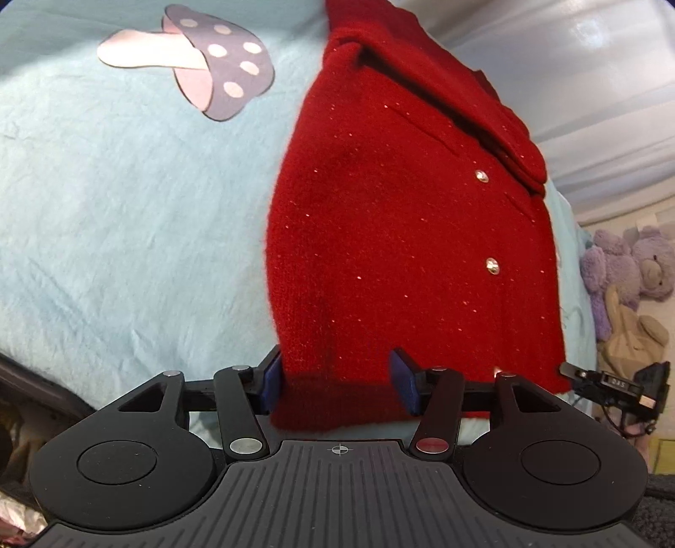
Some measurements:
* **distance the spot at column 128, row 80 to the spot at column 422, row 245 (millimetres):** 253
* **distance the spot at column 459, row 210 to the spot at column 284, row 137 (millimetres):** 183
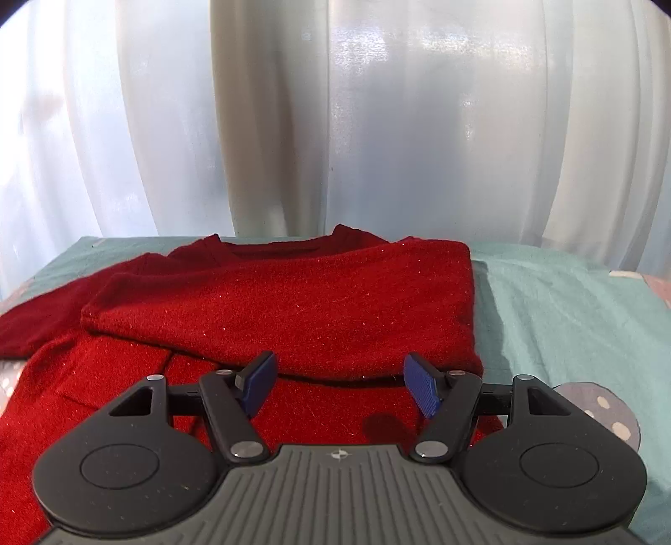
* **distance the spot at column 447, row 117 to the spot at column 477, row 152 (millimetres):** 66
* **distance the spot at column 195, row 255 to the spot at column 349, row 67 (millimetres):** 338
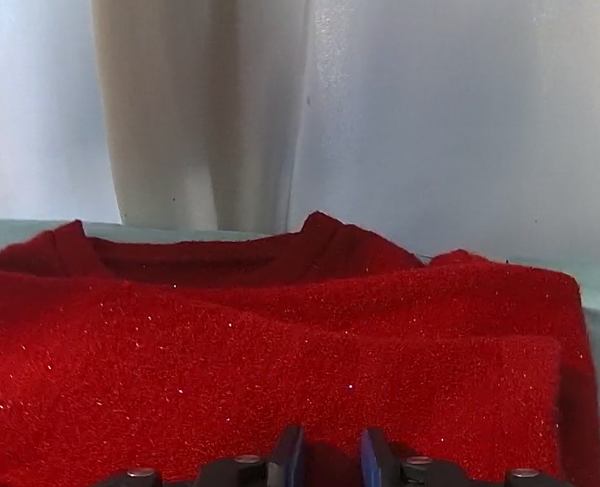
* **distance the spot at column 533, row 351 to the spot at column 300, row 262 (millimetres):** 166
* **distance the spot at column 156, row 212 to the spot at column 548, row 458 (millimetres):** 373
